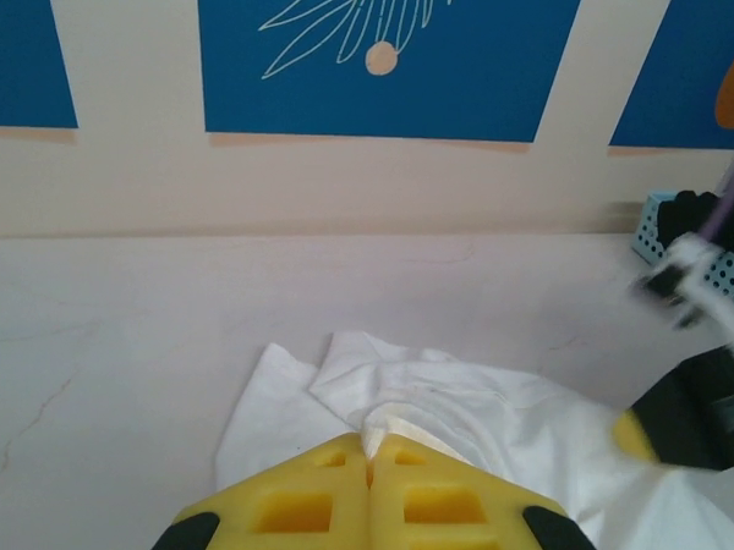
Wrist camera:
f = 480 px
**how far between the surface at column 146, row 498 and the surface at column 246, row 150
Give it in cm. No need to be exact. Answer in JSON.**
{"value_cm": 37}

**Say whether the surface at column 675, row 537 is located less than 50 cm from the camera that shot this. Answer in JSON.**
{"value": true}

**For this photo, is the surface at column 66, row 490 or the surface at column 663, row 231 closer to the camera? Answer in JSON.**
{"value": "surface at column 66, row 490"}

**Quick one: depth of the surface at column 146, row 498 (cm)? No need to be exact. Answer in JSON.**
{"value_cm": 31}

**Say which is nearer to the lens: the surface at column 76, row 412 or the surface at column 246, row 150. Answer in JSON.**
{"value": "surface at column 76, row 412"}

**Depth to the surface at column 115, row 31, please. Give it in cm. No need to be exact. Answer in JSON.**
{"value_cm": 44}

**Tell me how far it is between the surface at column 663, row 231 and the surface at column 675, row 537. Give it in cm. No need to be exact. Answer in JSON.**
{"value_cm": 40}

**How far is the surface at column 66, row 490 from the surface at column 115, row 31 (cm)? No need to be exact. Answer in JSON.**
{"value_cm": 39}

